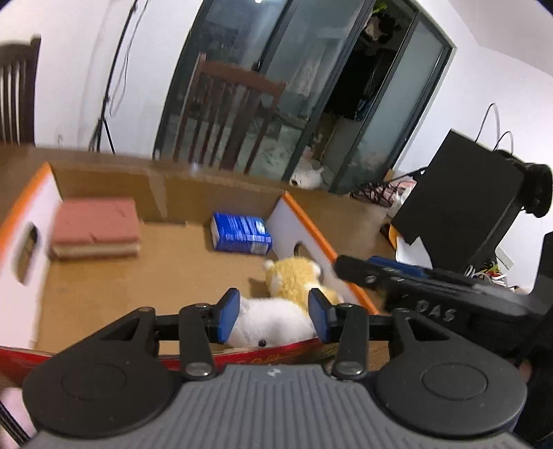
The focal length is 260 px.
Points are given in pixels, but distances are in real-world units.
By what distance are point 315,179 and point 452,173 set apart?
2272 mm

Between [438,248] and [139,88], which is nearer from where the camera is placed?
[438,248]

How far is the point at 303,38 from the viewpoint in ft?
5.081

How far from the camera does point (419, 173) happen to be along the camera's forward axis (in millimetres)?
1773

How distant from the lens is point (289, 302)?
227mm

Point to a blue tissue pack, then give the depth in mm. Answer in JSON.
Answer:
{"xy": [240, 234], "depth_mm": 320}

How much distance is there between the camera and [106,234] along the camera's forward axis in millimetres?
217

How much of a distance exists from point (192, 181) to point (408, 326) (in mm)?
289

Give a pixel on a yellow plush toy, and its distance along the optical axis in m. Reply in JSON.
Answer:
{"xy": [297, 276], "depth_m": 0.257}

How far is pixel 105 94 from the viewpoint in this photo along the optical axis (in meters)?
1.099

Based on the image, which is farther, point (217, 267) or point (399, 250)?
point (399, 250)

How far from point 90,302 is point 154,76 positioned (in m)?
1.649

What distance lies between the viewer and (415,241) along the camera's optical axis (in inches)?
22.37

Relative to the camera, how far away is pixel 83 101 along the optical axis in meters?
1.175

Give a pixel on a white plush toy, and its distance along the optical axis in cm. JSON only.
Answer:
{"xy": [270, 321], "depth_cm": 19.6}

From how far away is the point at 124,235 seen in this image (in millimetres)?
227

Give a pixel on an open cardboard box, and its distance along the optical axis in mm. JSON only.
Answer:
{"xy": [104, 276], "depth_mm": 212}

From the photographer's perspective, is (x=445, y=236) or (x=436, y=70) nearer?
(x=445, y=236)

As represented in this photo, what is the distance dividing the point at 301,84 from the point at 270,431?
2143mm

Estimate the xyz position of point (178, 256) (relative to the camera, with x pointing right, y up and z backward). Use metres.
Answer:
(-0.110, -0.029, -0.281)

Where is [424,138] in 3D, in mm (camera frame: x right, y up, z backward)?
(1589, 978, -2284)
